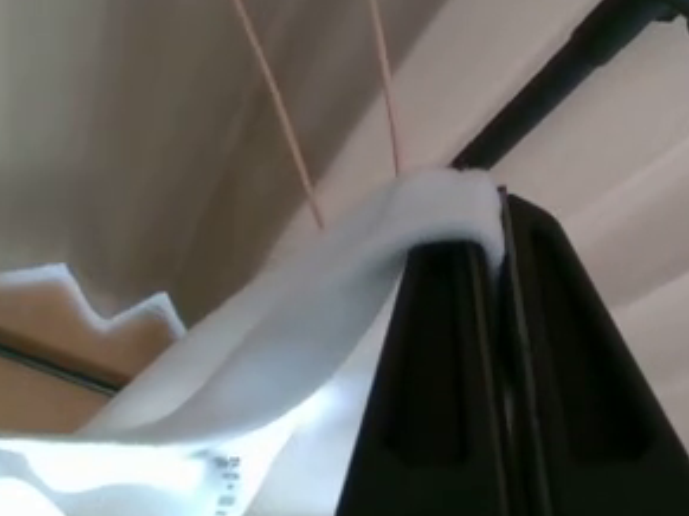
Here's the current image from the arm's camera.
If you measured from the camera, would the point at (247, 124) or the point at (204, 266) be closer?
The point at (247, 124)
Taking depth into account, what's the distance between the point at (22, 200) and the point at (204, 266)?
270 mm
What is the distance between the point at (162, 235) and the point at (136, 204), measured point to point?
77 mm
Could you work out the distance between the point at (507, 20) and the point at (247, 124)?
341 mm
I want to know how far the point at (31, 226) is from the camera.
1212 mm
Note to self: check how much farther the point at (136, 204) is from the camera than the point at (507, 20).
475 mm
